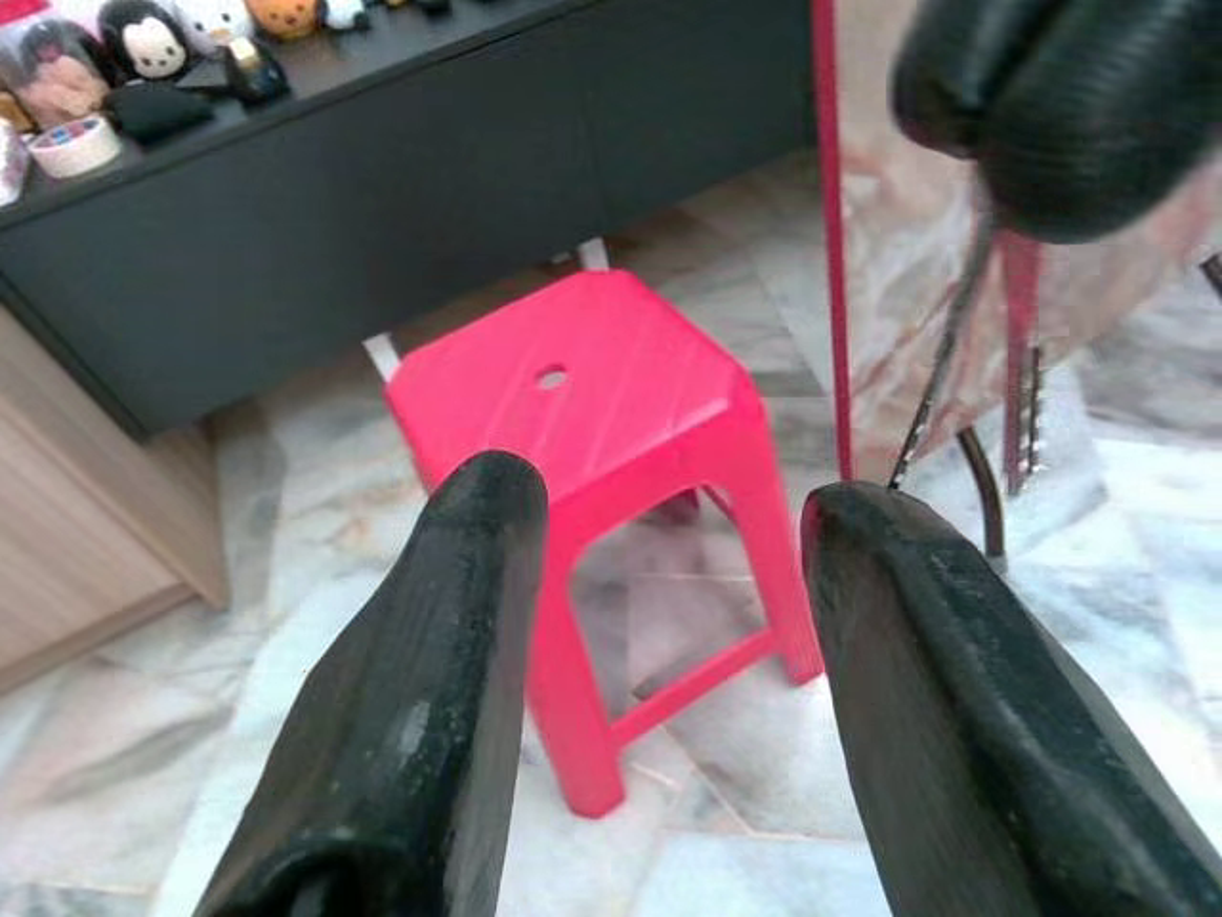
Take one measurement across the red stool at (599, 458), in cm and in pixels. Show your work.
Real size ~ 45.2 cm
Edge pixels: (527, 296), (705, 693)
Size in the image = sqrt((705 - 527)**2 + (693 - 296)**2) = 435 px
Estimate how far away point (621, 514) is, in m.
0.615
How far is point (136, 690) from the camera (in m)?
1.079
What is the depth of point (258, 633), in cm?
111.0
